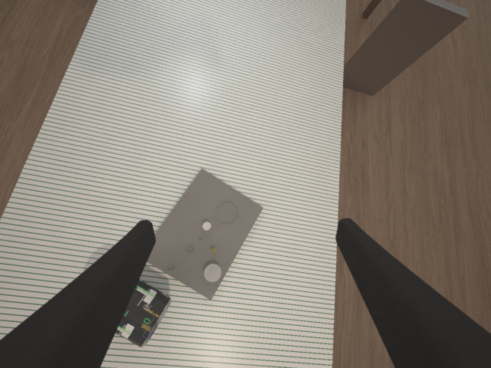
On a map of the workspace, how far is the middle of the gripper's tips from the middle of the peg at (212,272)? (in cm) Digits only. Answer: 5.8
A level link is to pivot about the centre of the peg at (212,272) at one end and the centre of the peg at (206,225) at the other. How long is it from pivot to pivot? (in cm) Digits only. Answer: 8.3
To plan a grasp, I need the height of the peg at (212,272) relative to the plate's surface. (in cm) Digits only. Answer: 1.0
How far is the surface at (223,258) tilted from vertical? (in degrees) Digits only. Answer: 90
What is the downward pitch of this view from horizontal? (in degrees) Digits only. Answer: 71
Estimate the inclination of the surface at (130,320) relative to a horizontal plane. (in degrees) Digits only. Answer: 6
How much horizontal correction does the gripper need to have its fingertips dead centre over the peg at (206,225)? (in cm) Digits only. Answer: 2.5
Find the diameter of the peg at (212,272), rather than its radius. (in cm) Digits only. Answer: 3.1
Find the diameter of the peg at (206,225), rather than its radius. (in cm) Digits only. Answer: 1.5
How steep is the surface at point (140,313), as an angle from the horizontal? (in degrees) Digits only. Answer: 14
